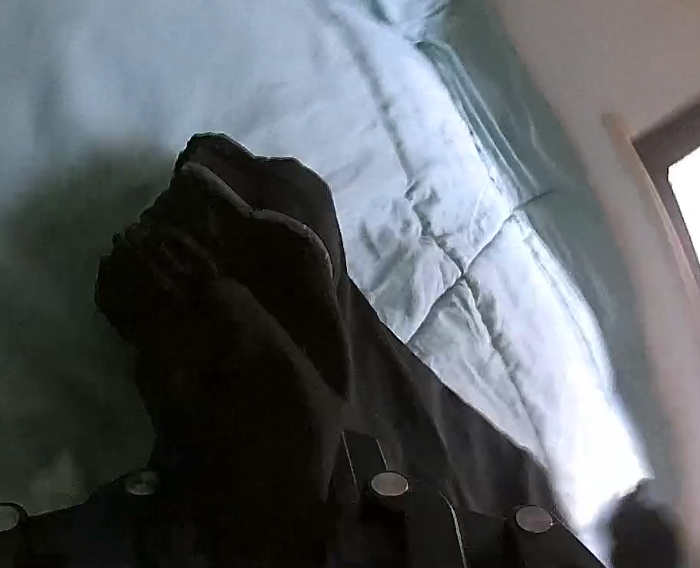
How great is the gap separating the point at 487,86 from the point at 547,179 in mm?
191

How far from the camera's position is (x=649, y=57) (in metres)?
0.711

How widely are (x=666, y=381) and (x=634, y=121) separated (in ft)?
1.719

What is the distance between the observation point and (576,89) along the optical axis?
0.791m

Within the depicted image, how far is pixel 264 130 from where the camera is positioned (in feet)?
0.738

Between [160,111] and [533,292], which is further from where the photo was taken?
[533,292]

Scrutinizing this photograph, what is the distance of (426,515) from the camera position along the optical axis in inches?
2.94

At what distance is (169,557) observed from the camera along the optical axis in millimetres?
69

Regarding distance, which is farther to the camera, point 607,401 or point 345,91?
point 607,401

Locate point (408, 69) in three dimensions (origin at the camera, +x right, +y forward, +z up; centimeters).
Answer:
(6.7, 45.7, 22.3)

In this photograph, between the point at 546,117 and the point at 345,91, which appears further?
the point at 546,117

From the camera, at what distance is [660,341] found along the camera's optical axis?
81.6 cm

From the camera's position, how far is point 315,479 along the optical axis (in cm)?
8.5

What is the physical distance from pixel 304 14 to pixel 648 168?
2.905 ft

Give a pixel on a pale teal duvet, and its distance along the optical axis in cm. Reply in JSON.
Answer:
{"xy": [52, 51], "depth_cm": 13.4}

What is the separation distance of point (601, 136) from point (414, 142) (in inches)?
25.29

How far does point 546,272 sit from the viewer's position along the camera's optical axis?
639 mm

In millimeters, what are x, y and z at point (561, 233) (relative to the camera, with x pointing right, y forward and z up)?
(373, 766, 83)
